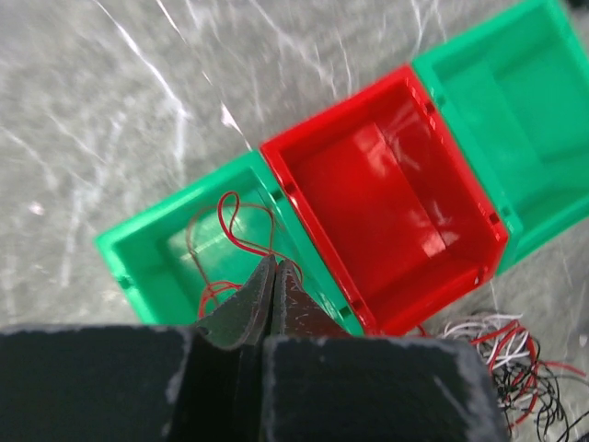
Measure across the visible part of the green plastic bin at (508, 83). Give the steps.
True span ≈ 17.6 cm
Edges: (484, 23), (568, 227)
Apparent span = √((568 − 484)² + (227 − 23)²) = 221 px
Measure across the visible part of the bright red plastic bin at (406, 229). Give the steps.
True span ≈ 11.8 cm
Edges: (317, 247), (465, 161)
Apparent span = √((465 − 317)² + (247 − 161)²) = 171 px
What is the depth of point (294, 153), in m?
0.267
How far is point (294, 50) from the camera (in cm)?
32.1
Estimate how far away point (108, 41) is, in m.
0.307
